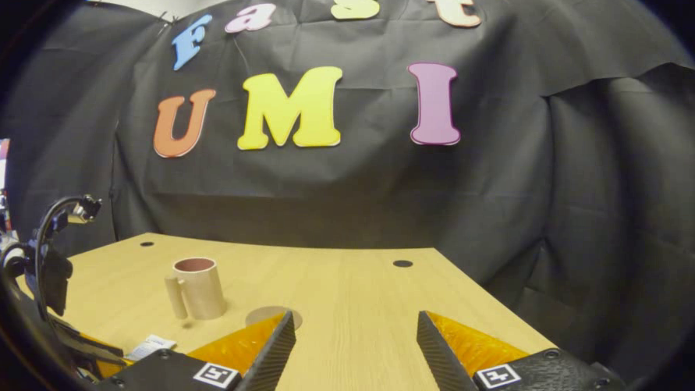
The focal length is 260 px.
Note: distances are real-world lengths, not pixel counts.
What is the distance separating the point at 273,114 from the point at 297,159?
0.220 metres

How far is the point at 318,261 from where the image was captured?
2.300 feet

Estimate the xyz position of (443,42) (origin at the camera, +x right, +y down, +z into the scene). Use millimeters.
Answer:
(349, -663, 723)

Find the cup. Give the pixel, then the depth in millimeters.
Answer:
[198, 288], 347 millimeters

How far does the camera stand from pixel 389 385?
226 millimetres

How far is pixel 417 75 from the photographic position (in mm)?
720

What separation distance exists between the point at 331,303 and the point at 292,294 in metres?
0.096

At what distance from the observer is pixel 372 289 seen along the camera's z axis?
52.4 centimetres

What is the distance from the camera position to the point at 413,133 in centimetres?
73.6

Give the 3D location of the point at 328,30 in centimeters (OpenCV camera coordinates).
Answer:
(-9.0, -77.9, 81.8)

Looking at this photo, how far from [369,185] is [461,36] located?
2.498 ft

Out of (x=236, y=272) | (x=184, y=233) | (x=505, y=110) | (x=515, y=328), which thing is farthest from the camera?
(x=184, y=233)

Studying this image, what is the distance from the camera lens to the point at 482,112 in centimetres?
70.6

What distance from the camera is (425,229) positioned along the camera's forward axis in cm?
79.6

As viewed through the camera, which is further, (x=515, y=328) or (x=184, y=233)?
(x=184, y=233)

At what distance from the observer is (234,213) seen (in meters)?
0.838

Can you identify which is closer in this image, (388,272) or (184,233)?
(388,272)

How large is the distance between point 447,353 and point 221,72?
1.207 meters
